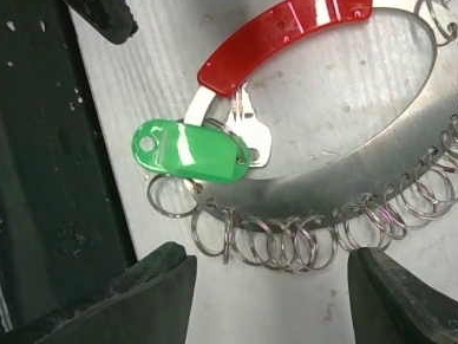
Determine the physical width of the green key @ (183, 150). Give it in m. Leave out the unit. 0.02
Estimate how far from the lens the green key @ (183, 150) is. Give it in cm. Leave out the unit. 21
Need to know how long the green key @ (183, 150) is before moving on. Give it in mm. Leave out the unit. 49
